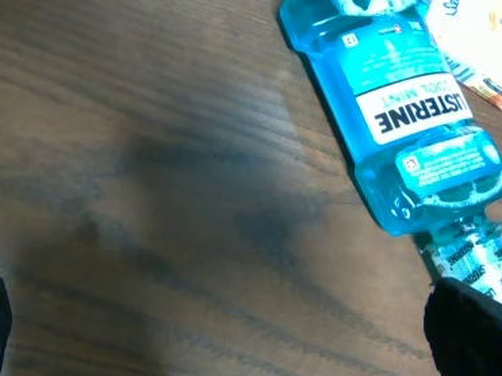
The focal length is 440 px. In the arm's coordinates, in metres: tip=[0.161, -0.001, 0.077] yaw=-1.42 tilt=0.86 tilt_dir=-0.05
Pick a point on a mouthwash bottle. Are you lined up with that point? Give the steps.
Mouthwash bottle: pixel (432, 173)
Going straight down, the gripper lands at: (160, 311)
Gap right in the image ≈ 0.108 m
Gap up in the image ≈ 0.056 m
Image right, in the arm's axes = (cos(yaw), sin(yaw)) = (cos(-1.42), sin(-1.42)) = (0.150, -0.989)
Image up, in the arm's axes = (-sin(yaw), cos(yaw)) = (0.989, 0.150)
Move = gap right × image right + gap up × image up = 0.108 × (0.150, -0.989) + 0.056 × (0.989, 0.150) = (0.072, -0.098) m
New position = tip + move = (0.161, -0.001) + (0.072, -0.098) = (0.233, -0.099) m
Distance to move = √(0.072² + (-0.098)²) = 0.122 m
Lined up (within 0.02 m)? 0.122 ≥ 0.02, so no
